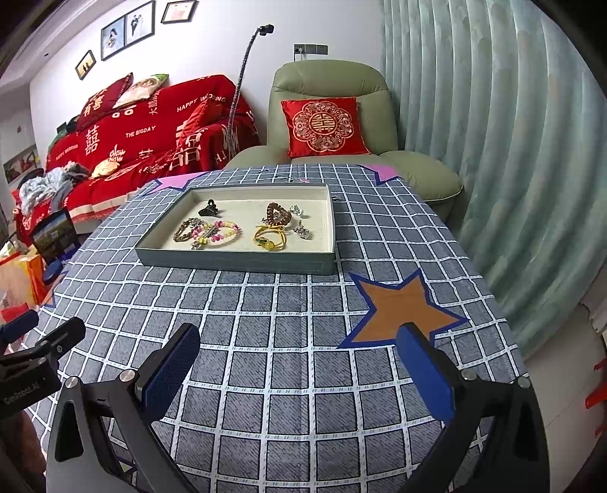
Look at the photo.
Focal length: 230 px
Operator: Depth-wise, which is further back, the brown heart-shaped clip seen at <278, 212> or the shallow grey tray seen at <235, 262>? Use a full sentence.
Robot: Measured from the camera, the farther of the brown heart-shaped clip seen at <278, 212> and the shallow grey tray seen at <235, 262> is the brown heart-shaped clip.
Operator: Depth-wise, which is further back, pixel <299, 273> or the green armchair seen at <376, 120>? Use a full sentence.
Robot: Measured from the camera, the farther of pixel <299, 273> and the green armchair seen at <376, 120> is the green armchair seen at <376, 120>.
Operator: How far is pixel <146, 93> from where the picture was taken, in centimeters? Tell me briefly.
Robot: Along the camera's viewing axis, pixel <146, 93> is 115.7 cm out.
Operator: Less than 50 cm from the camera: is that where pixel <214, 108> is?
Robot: No.
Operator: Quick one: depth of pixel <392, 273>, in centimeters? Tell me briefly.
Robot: Pixel <392, 273> lies at roughly 28.8 cm from the camera.
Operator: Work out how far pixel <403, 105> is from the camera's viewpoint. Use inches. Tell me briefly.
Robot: The range from the camera to pixel <403, 105> is 44.0 in.
